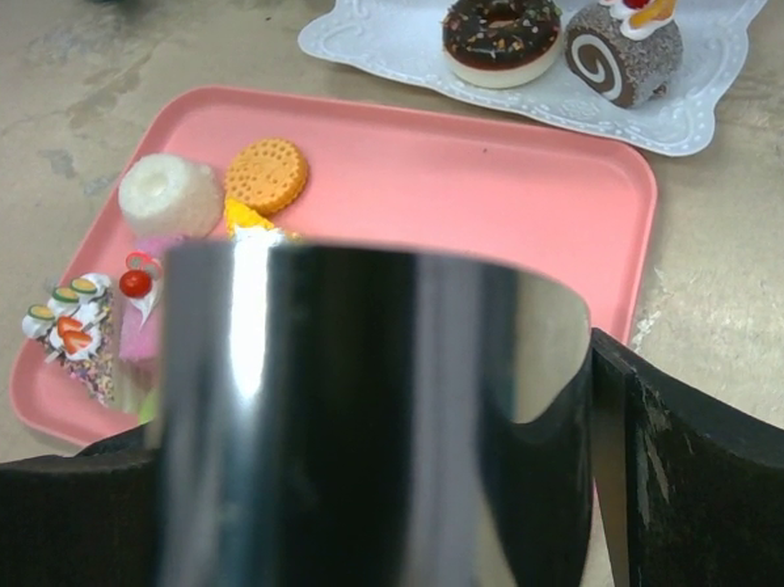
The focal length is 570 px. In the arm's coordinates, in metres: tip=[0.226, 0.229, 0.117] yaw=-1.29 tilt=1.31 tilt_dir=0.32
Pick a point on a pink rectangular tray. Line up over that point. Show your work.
Pink rectangular tray: at (527, 194)
Spot straight below the gripper: (497, 420)
Offset right in the picture ≈ 0.019 m
Offset up in the picture ≈ 0.116 m
Picture right, in the arm's axes = (cos(yaw), sin(yaw)) = (cos(-1.29), sin(-1.29)) = (0.277, -0.961)
Picture up, in the arm's axes = (-sin(yaw), cos(yaw)) = (0.961, 0.277)
Move = offset right × picture right + offset up × picture up = 0.019 × (0.277, -0.961) + 0.116 × (0.961, 0.277) = (0.117, 0.014) m
Goal = tip + move = (0.226, 0.229) + (0.117, 0.014) = (0.343, 0.243) m
Length of the move = √(0.117² + 0.014²) = 0.118 m
Already lined up (within 0.02 m)? 0.118 ≥ 0.02, so no
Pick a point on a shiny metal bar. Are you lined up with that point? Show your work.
Shiny metal bar: at (372, 419)
Spot straight below the gripper: (497, 420)
Offset right in the picture ≈ 0.001 m
Offset up in the picture ≈ -0.034 m
Picture right, in the arm's axes = (cos(yaw), sin(yaw)) = (cos(-1.29), sin(-1.29)) = (0.277, -0.961)
Picture up, in the arm's axes = (-sin(yaw), cos(yaw)) = (0.961, 0.277)
Move = offset right × picture right + offset up × picture up = 0.001 × (0.277, -0.961) + (-0.034) × (0.961, 0.277) = (-0.032, -0.010) m
Goal = tip + move = (0.226, 0.229) + (-0.032, -0.010) = (0.194, 0.219) m
Length of the move = √((-0.032)² + (-0.010)²) = 0.034 m
Lined up (within 0.02 m)? 0.034 ≥ 0.02, so no
